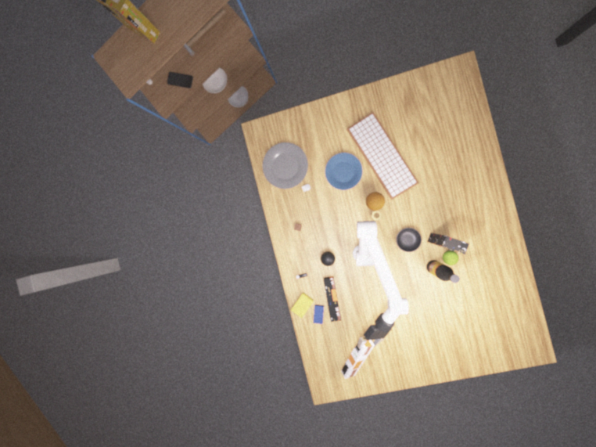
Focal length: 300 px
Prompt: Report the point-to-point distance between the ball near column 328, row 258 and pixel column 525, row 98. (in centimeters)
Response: 187 centimetres

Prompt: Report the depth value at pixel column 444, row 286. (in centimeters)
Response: 124 centimetres

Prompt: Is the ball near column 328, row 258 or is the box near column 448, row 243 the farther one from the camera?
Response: the ball

